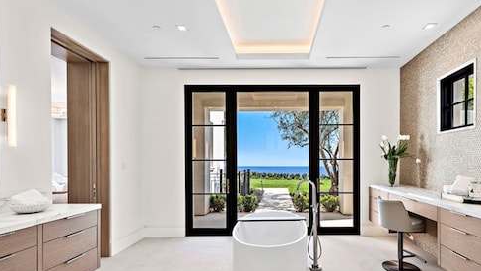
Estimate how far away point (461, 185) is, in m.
2.783
